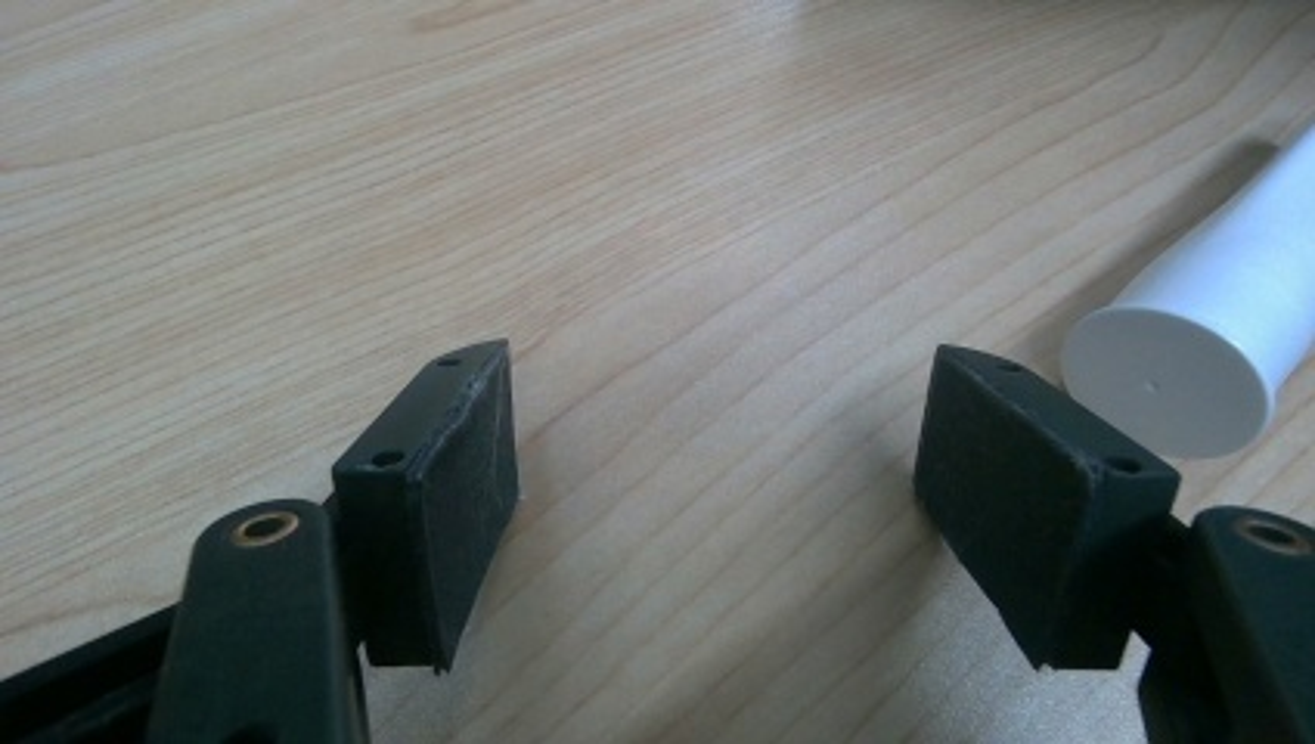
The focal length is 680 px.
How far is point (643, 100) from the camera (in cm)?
14.6
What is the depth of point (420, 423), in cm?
7.1
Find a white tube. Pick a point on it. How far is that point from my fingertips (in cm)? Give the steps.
Where the fingertips would meet: at (715, 417), depth ≈ 11.4 cm
White tube: at (1226, 317), depth ≈ 9.0 cm
Ahead = object depth − fingertip depth = 9.0 − 11.4 = -2.4 cm
Right of the fingertips ≈ 6.7 cm
Down from the fingertips ≈ -1.5 cm
Total distance = √(ahead² + right² + down²) = √((-2.4)² + 6.7² + (-1.5)²) = 7.3 cm
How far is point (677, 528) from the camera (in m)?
0.10
